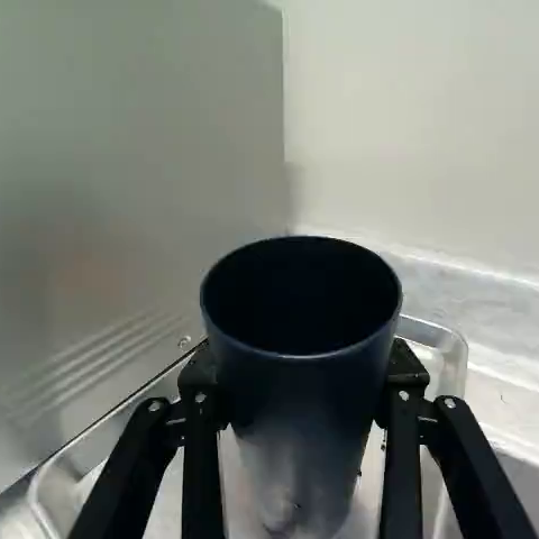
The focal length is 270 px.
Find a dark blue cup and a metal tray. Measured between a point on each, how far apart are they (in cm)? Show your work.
Dark blue cup: at (301, 311), depth ≈ 16.4 cm
Metal tray: at (61, 485), depth ≈ 17.3 cm
Difference across the image ≈ 19.9 cm
Depth difference = 17.3 - 16.4 = 0.9 cm
Straight-line distance = sqrt(difference across the image^2 + depth difference^2) = sqrt(19.9^2 + 0.9^2) = 19.9 cm
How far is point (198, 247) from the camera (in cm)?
23.6
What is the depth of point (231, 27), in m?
0.207
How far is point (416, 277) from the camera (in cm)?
32.8
